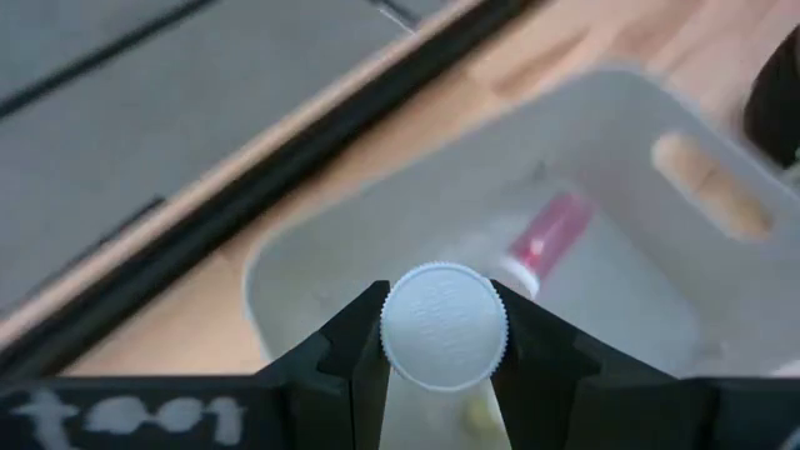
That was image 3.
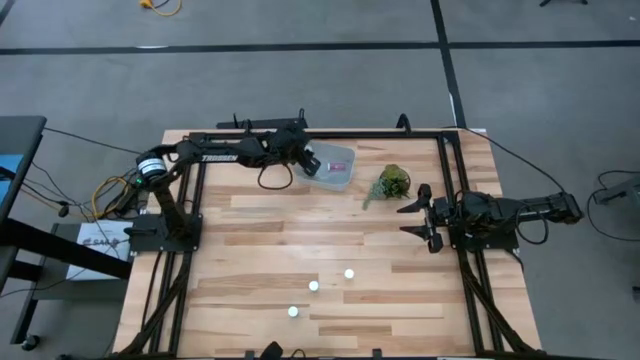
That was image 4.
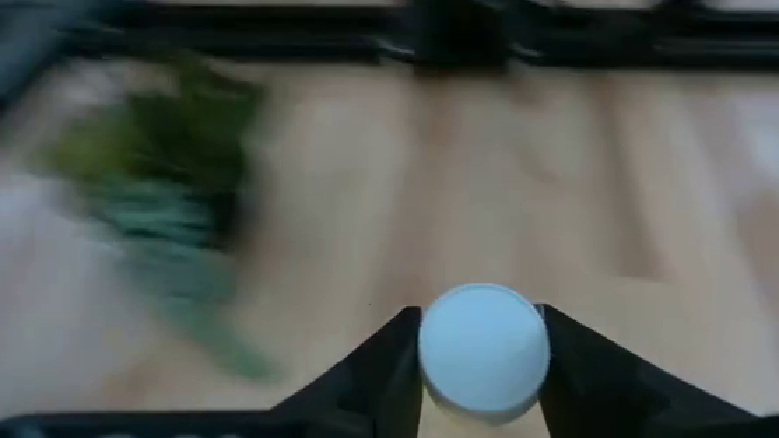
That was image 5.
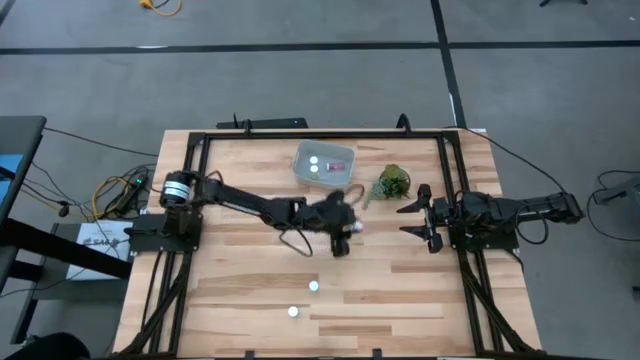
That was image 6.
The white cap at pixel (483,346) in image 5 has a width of 3 cm.
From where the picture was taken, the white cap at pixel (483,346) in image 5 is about 9 cm away.
